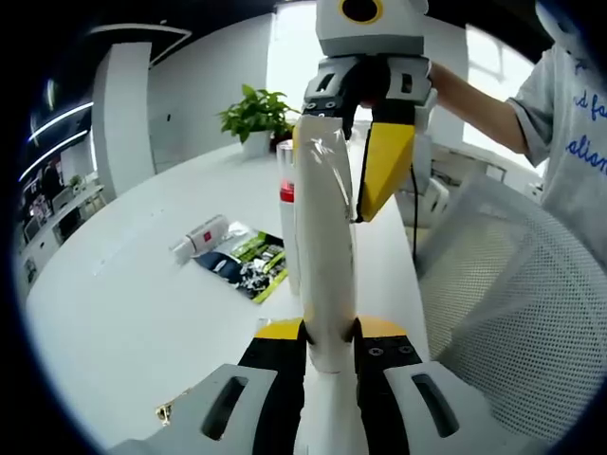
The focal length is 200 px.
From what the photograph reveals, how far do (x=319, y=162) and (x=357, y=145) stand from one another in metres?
1.302

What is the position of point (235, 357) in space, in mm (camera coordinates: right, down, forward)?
(-85, 120, 155)

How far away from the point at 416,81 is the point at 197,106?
287.5 cm

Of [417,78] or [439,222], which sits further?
[439,222]

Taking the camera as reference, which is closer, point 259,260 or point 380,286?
point 380,286

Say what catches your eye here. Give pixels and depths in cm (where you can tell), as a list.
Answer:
- long cream tube (324, 237): 7.3 cm
- small red-labelled tube (201, 233): 28.7 cm
- red band (285, 194)
- potted plant (251, 109): 76.0 cm
- white table (123, 303)
- white mesh chair (512, 303)

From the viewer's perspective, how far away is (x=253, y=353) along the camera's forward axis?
7.2 centimetres

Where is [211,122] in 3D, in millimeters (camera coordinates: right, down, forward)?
(-1419, -1401, 1963)

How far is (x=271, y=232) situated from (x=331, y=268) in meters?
0.277

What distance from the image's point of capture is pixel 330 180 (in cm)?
6.8

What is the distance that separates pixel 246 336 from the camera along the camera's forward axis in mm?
178

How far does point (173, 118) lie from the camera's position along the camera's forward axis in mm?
1864

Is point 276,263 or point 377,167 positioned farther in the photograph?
point 276,263

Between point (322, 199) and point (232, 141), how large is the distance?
2577 mm

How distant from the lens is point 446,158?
6.043 feet

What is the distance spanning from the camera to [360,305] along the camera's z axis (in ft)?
0.712

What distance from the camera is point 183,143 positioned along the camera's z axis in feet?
6.855

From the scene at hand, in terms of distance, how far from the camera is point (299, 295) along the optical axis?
8.98 inches
